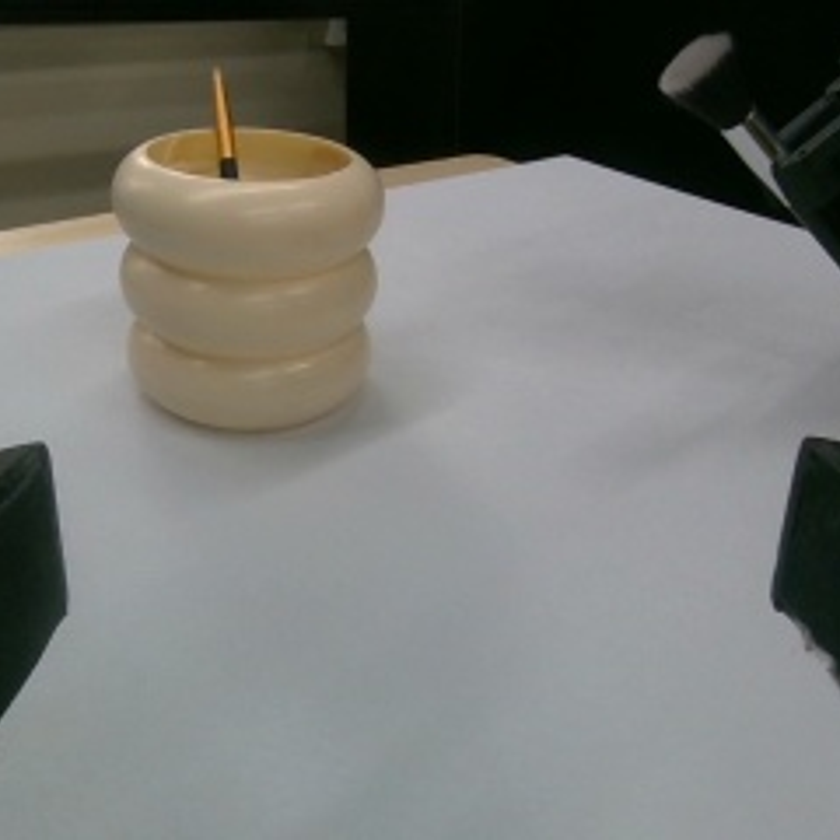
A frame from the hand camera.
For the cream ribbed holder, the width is 9.6 centimeters.
